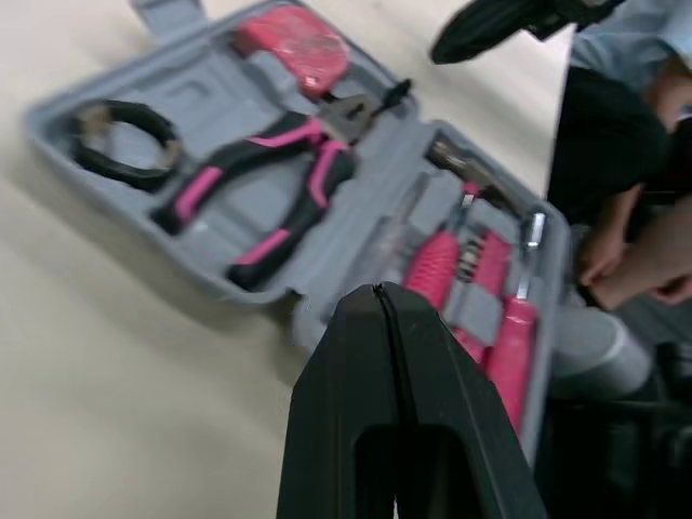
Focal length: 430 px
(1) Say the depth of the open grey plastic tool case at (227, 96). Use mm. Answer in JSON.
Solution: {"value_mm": 212}
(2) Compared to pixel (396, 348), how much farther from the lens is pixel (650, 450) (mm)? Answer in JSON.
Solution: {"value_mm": 218}
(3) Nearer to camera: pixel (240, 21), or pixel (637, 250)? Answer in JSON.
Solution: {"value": "pixel (240, 21)"}
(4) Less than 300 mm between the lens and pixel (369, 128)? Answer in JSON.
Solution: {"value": true}
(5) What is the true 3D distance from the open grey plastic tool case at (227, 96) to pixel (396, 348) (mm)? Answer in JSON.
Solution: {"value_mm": 186}
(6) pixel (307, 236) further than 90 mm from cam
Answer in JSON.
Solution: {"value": true}
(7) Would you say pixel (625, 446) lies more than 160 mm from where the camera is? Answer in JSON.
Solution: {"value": true}
